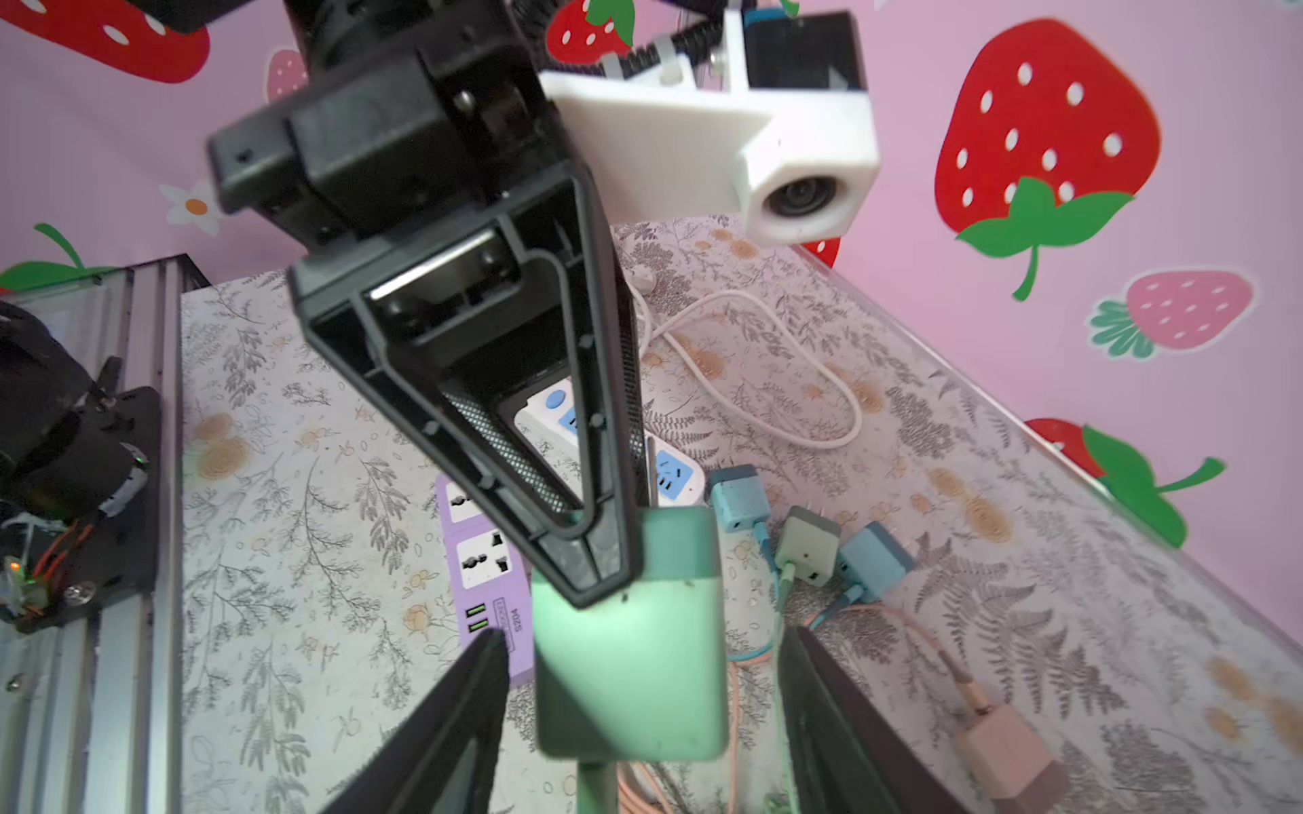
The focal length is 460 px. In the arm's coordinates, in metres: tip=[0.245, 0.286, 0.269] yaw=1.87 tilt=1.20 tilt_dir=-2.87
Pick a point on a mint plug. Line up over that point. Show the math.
Mint plug: at (626, 675)
Where the gripper would land: (646, 659)
Offset right in the image ≈ -0.005 m
Offset up in the image ≈ -0.005 m
Image right, in the arm's axes = (cos(yaw), sin(yaw)) = (cos(1.87), sin(1.87)) = (-0.295, 0.956)
Image up, in the arm's axes = (-sin(yaw), cos(yaw)) = (-0.956, -0.295)
Move = offset right × image right + offset up × image up = -0.005 × (-0.295, 0.956) + (-0.005) × (-0.956, -0.295) = (0.006, -0.003) m
New position = tip + move = (0.245, 0.286) + (0.006, -0.003) = (0.251, 0.283) m
Length of the move = √(0.006² + (-0.003)²) = 0.007 m
Lined up to begin with (within 0.02 m)? 0.007 < 0.02, so yes
